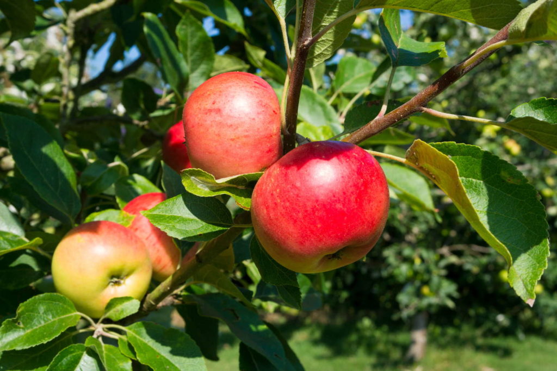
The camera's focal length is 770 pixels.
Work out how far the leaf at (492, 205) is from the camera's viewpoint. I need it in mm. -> 404
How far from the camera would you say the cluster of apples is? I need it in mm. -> 410
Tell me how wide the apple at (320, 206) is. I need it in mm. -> 75
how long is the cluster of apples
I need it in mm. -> 185
